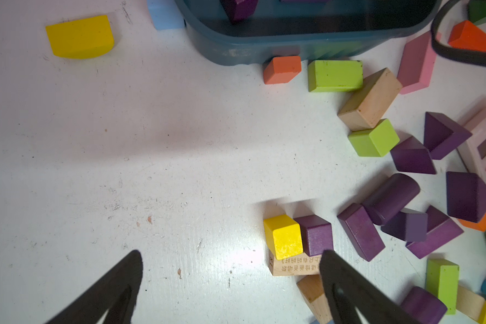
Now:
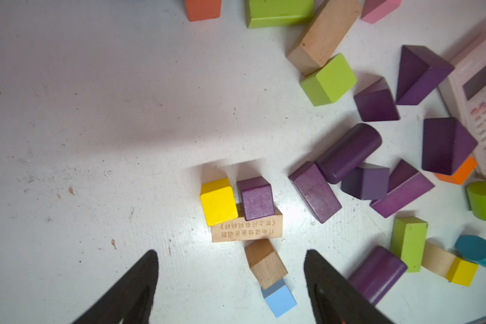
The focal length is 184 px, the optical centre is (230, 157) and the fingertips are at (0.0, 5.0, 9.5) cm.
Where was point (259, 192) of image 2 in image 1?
[322, 230]
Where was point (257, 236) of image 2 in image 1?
[312, 272]
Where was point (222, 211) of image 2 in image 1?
[290, 246]
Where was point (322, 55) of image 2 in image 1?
[373, 119]
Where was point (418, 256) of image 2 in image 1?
[453, 298]
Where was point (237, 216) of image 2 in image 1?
[302, 251]
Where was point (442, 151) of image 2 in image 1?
[465, 200]
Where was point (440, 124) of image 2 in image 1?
[463, 177]
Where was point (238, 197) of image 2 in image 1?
[302, 234]
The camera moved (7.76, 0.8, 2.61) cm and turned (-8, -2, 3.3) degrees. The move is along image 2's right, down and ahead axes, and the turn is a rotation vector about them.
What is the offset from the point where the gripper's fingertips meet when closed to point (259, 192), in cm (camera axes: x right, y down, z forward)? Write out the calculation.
Same point in image 1: (322, 230)
Lens distortion: small
Without the rotation = (322, 230) rotated by (8, 2, -3.3) degrees = (329, 197)
Shift in x = 329 - 259 = 70 px
Pixels from centre = 329 - 230 = 99 px
Depth = (focal length * move right - pixels from centre * move ahead) / shift = (184 * 7.76 - 99 * 2.61) / 70 = (1427.84 - 258.39) / 70 = 1169.45 / 70 = 16.7 cm
Right of the camera ~ 2.6 cm
Down from the camera ~ 2.9 cm
Offset = (right, down, depth) - fingertips = (2.6, 2.9, 16.7) - (0.0, 5.0, 9.5) = (2.6, -2.1, 7.2) cm
Between the fingers? no
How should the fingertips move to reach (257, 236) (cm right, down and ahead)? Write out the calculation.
Same point in image 1: (312, 272)
Lens distortion: small
Without the rotation = (312, 272) rotated by (8, 2, -3.3) degrees = (319, 236)
Shift in x = 319 - 257 = 62 px
Pixels from centre = 319 - 230 = 89 px
Depth = (focal length * move right - pixels from centre * move ahead) / shift = (184 * 7.76 - 89 * 2.61) / 62 = (1427.84 - 232.29) / 62 = 1195.55 / 62 = 19.3 cm
Right of the camera ~ 2.8 cm
Down from the camera ~ 7.8 cm
Offset = (right, down, depth) - fingertips = (2.8, 7.8, 19.3) - (0.0, 5.0, 9.5) = (2.8, 2.8, 9.8) cm
Between the fingers? no
